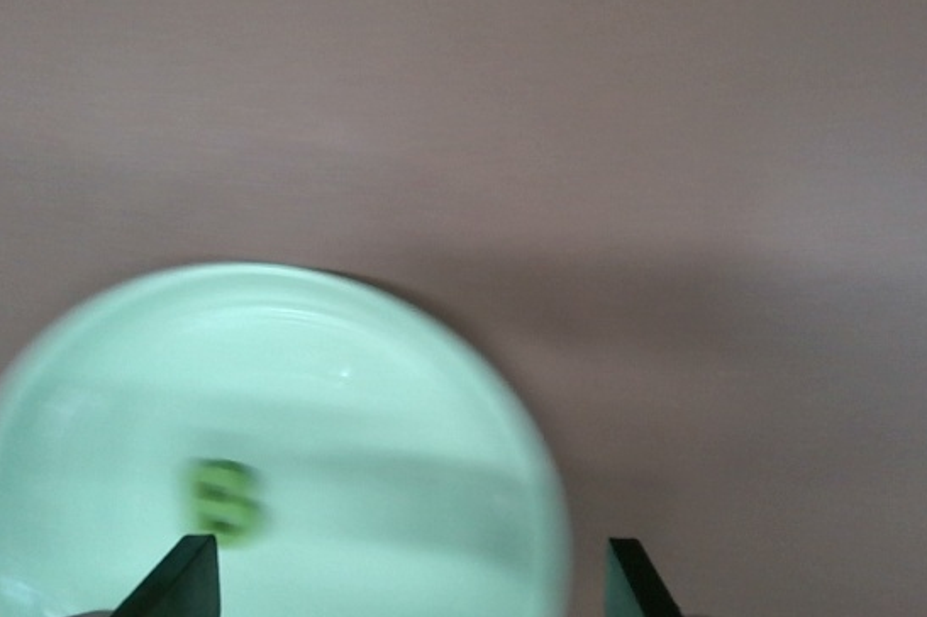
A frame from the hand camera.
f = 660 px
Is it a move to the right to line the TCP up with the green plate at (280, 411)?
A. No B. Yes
A. No
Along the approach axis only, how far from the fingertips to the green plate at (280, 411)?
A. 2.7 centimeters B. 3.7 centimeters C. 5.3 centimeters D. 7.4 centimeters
D. 7.4 centimeters
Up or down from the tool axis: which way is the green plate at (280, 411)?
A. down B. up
B. up
